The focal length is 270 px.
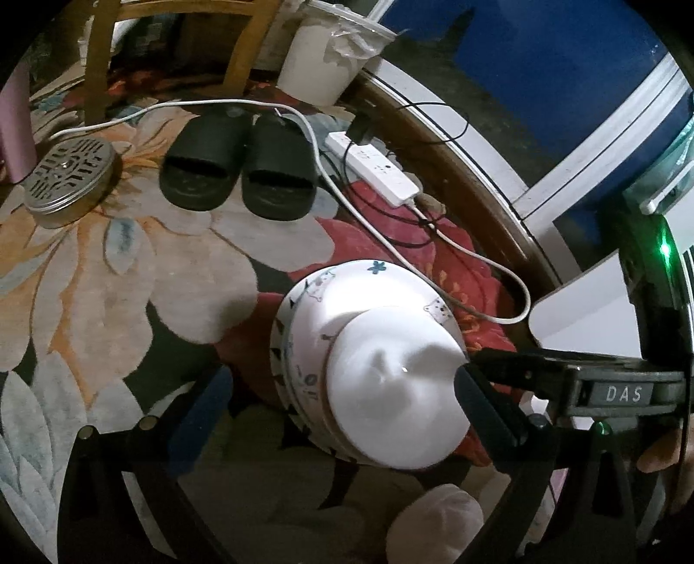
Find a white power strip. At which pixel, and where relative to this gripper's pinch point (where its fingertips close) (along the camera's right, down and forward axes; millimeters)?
(377,167), offset (55, -248, 301)

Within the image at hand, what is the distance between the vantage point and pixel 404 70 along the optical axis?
0.49 m

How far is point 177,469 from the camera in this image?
0.06 meters

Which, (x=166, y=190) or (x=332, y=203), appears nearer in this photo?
(x=166, y=190)

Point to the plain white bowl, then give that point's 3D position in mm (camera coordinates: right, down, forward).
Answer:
(394, 391), at (32, 66, 165)

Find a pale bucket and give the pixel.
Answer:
[320,57]

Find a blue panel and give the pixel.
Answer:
(542,57)

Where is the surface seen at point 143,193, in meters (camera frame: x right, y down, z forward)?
(-0.239, -0.114, 0.233)

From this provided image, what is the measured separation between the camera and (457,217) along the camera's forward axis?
55.1cm

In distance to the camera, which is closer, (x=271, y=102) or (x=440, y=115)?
(x=271, y=102)

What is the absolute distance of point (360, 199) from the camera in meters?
0.41

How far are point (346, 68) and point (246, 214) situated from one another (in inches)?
17.63

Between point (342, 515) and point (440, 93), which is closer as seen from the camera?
point (342, 515)

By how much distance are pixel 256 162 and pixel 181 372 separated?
0.24 metres

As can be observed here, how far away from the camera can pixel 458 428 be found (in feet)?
0.51

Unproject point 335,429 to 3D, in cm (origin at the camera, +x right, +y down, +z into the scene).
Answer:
(-0.6, 8.5, 14.7)

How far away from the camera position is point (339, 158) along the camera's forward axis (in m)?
0.43

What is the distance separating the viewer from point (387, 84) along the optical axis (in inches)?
21.50

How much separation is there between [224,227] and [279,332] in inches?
5.67

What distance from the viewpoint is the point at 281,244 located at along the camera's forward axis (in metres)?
0.29

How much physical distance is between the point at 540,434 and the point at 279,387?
0.576 feet

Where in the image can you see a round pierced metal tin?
(69, 174)
